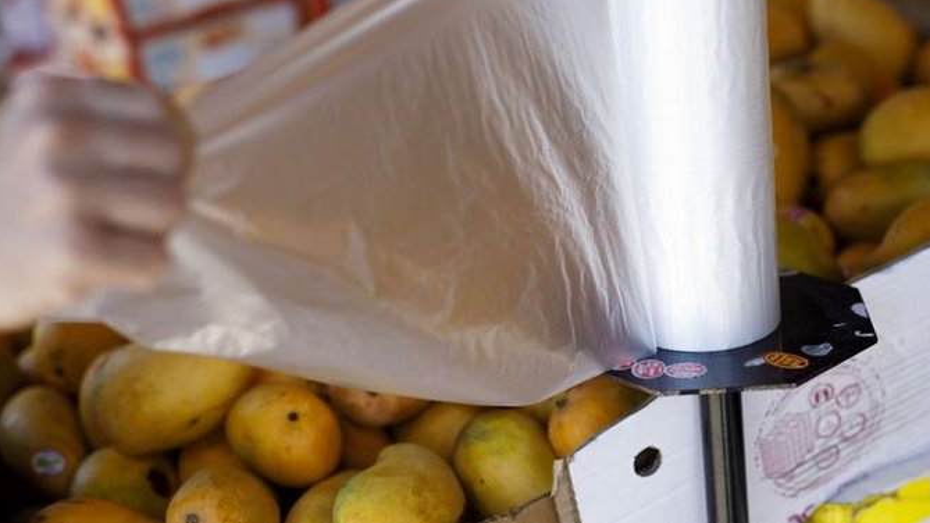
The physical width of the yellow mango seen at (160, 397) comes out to 0.07 meters.
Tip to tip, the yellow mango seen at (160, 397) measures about 0.11 meters.
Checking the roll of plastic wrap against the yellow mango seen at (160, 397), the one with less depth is the roll of plastic wrap.
